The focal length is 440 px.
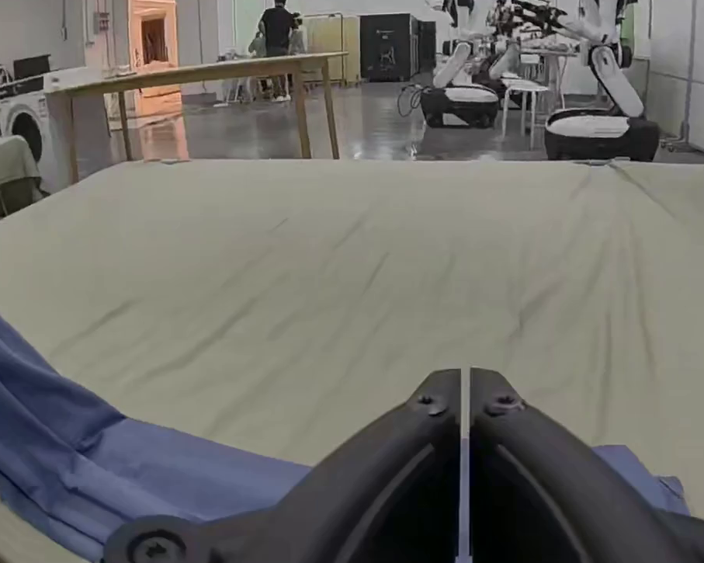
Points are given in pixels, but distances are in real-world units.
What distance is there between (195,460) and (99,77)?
8.917 ft

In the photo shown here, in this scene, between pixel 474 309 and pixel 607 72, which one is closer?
pixel 474 309

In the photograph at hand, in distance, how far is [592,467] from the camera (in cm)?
6.9

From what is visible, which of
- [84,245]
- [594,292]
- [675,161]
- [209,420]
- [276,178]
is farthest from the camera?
[675,161]

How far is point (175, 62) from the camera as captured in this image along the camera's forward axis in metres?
6.597

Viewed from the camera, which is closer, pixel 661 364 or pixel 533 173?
pixel 661 364

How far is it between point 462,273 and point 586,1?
2.370 meters

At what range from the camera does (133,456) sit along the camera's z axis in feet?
1.123

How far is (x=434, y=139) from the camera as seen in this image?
136.66 inches

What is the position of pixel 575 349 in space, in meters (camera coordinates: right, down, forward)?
(0.224, 0.078, 0.412)

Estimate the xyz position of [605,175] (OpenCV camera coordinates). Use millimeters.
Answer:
(606, -243, 910)

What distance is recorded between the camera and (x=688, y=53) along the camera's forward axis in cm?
228.4

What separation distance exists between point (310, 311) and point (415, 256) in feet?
0.616

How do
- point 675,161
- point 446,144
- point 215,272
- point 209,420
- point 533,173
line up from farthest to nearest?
point 446,144 → point 675,161 → point 533,173 → point 215,272 → point 209,420

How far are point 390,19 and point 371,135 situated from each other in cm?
427.7

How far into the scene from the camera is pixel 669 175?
0.843 meters

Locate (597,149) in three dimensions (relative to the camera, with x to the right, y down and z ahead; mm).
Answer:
(1371, -720, 2123)

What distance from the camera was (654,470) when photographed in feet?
0.884

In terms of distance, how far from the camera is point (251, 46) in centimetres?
601.1

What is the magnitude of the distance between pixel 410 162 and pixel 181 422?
3.006ft

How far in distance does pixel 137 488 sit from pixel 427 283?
41.2cm

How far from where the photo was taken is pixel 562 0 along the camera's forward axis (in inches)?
171.43

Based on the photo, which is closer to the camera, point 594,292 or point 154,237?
point 594,292
